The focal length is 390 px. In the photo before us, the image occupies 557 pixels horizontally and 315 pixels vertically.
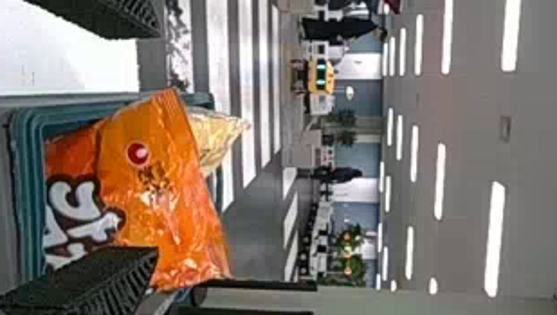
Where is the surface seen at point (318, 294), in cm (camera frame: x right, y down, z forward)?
(31.2, 106.1, 305.4)

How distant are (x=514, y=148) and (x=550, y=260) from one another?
1091 mm

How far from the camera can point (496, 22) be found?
398.6 centimetres

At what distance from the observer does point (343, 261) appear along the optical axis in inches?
395.44

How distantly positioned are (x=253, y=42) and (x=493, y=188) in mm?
3088

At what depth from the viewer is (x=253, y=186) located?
465.9cm

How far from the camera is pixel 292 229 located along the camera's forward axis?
803.3 centimetres

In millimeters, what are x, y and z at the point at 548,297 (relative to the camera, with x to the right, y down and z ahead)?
(2108, 1100, 2947)

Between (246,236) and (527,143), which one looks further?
(246,236)

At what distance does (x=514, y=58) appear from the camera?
3.55 m

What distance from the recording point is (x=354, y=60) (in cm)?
1139.9

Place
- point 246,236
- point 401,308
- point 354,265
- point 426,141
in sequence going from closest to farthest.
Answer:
point 401,308 → point 246,236 → point 426,141 → point 354,265

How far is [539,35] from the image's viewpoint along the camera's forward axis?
10.125ft

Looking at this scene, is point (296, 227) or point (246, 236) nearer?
point (246, 236)

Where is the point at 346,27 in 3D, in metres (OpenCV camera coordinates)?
(1.540, -2.914, 8.575)

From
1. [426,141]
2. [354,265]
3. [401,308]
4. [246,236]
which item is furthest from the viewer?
[354,265]

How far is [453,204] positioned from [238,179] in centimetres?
332.0

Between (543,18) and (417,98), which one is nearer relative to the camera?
(543,18)

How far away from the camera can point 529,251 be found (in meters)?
3.28

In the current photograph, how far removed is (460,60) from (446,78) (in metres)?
0.76

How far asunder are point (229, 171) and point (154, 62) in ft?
5.47

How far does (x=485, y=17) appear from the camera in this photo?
4.30 metres

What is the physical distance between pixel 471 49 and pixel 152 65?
4.18 meters
